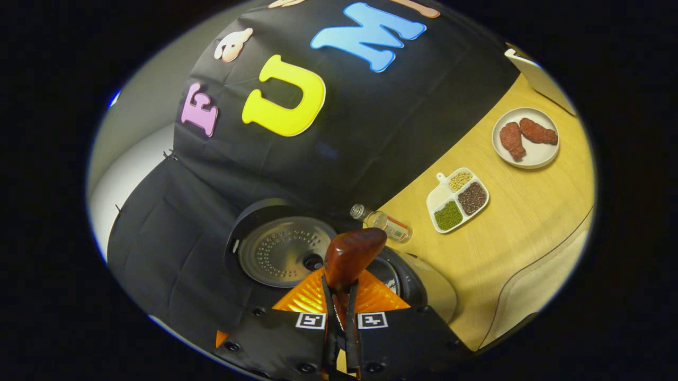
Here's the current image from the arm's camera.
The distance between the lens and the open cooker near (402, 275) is 20.4 centimeters.
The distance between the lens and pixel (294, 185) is 77.9 centimeters.
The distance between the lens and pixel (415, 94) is 43.9 centimeters.
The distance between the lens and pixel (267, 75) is 45.4 centimeters.
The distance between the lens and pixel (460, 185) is 37.6 centimeters.
